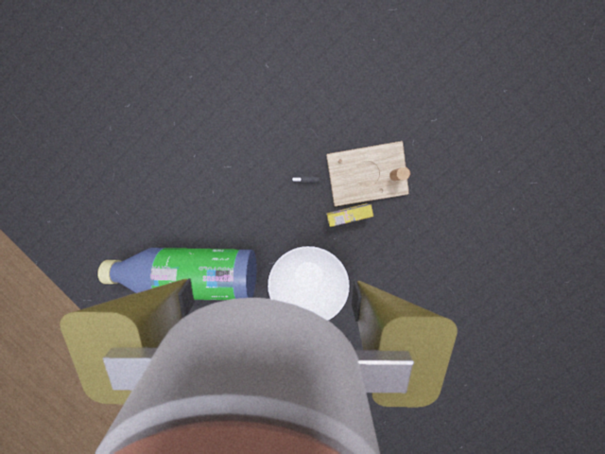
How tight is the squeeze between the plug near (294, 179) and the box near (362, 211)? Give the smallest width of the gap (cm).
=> Approx. 4.2 centimeters.
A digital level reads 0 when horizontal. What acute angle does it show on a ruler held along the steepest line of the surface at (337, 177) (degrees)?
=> Approx. 0°.
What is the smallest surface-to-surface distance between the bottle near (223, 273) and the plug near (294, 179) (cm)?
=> Approx. 10.2 centimeters.
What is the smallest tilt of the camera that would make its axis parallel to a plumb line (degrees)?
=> Approx. 7°.
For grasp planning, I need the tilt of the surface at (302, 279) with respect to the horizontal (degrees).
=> Approx. 1°.
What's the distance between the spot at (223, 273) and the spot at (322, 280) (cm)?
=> Approx. 13.2 centimeters.
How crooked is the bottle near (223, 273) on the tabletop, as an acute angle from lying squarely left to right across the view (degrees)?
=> Approx. 1°.
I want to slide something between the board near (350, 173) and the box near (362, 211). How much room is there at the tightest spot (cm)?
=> Approx. 0.4 centimeters.
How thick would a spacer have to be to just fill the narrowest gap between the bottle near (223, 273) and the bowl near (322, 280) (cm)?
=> Approx. 2.4 centimeters.
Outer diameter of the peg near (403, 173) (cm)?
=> Approx. 1.4 centimeters.
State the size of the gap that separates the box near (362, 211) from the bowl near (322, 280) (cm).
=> Approx. 3.1 centimeters.
